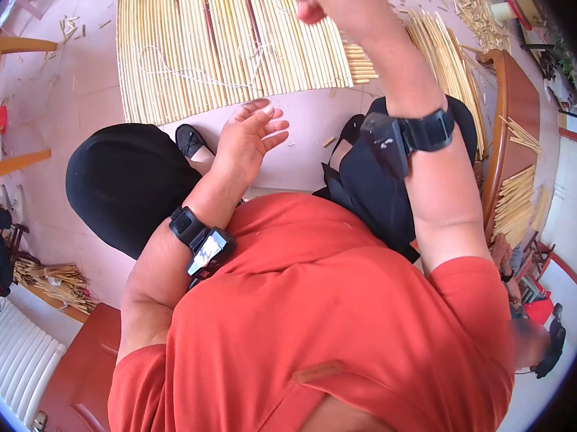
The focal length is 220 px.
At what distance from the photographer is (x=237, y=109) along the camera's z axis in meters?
0.301

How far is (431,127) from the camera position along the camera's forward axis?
0.524 ft

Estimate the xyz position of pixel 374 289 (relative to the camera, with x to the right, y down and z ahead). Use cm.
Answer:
(7.8, 6.7, 18.2)

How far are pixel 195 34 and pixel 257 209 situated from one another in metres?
0.303

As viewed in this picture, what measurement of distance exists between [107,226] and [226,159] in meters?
0.198

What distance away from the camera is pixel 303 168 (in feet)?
2.172

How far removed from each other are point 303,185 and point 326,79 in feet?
1.339

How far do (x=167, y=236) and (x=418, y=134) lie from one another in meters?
0.305

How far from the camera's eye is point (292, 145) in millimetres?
631

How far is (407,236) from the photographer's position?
30.3cm

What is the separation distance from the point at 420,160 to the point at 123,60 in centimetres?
47.6

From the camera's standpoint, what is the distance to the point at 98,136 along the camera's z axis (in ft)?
0.630

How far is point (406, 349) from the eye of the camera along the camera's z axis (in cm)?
13.8

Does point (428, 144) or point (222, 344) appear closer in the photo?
point (222, 344)

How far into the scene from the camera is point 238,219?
305mm

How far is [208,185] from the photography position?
262mm

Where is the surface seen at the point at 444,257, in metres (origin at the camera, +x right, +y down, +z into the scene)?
(0.170, 0.047, 0.194)

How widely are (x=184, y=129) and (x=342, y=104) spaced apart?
0.462 meters

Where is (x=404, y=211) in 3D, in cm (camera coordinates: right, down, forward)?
(17.3, -0.6, 29.9)
